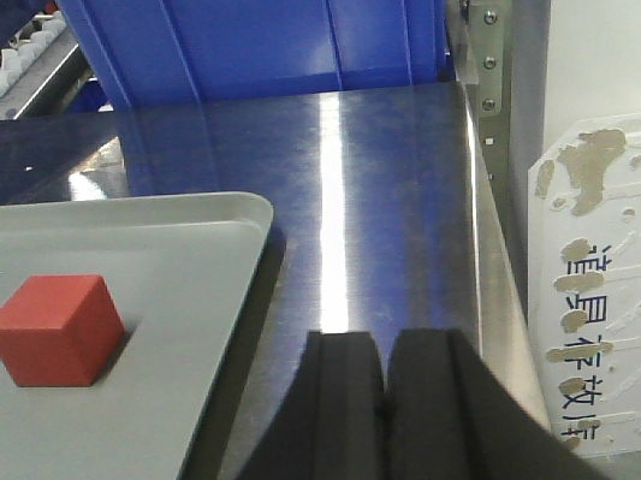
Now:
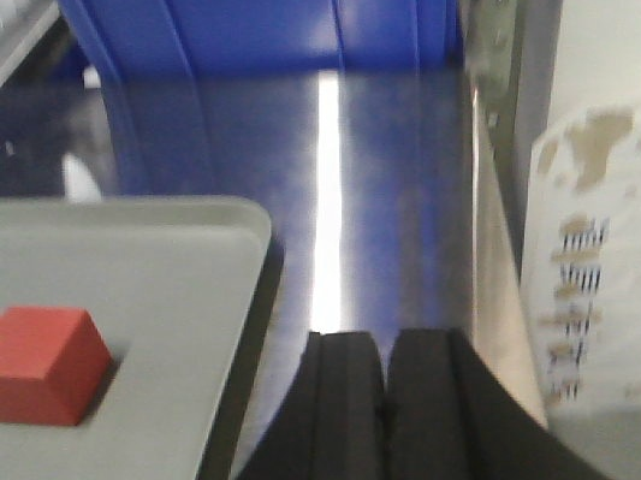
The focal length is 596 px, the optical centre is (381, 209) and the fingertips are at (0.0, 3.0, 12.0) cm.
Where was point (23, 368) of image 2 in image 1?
[42, 321]
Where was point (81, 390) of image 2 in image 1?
[96, 350]
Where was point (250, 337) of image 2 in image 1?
[250, 314]
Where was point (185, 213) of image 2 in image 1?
[191, 208]
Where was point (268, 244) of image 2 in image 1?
[269, 229]
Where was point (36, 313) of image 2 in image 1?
[54, 279]
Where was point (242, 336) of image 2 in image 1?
[242, 310]
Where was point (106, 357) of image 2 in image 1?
[119, 326]
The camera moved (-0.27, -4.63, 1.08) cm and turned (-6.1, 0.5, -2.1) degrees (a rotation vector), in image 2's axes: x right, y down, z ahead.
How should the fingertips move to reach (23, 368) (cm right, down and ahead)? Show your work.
Same point in image 1: (42, 321)
Lens distortion: small
With the camera's turn undone = (42, 321) rotated by (6.1, -0.5, 2.1) degrees = (37, 244)
Disparity in y = 244 - 368 = -124 px
Pixels from centre = 244 - 209 = 35 px
Depth = (focal length * move down - pixels from centre * move ahead) / disparity = (596 * (-4.63) - 35 * 1.08) / (-124) = (-2759.48 - 37.8) / (-124) = -2797.28 / (-124) = 22.6 cm
Right of the camera: about -13.4 cm
Down from the camera: about 5.9 cm
Offset = (right, down, depth) - fingertips = (-13.4, 5.9, 22.6) - (0.0, 3.0, 12.0) = (-13.4, 2.9, 10.6) cm
If I closed now, would that point be between the fingertips? no
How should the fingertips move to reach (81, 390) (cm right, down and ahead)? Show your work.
Same point in image 1: (96, 350)
Lens distortion: small
With the camera's turn undone = (96, 350) rotated by (6.1, -0.5, 2.1) degrees = (91, 274)
Disparity in y = 274 - 390 = -116 px
Pixels from centre = 274 - 209 = 65 px
Depth = (focal length * move down - pixels from centre * move ahead) / disparity = (596 * (-4.63) - 65 * 1.08) / (-116) = (-2759.48 - 70.2) / (-116) = -2829.68 / (-116) = 24.4 cm
Right of the camera: about -12.1 cm
Down from the camera: about 7.3 cm
Offset = (right, down, depth) - fingertips = (-12.1, 7.3, 24.4) - (0.0, 3.0, 12.0) = (-12.1, 4.3, 12.4) cm
If I closed now, would that point be between the fingertips? no
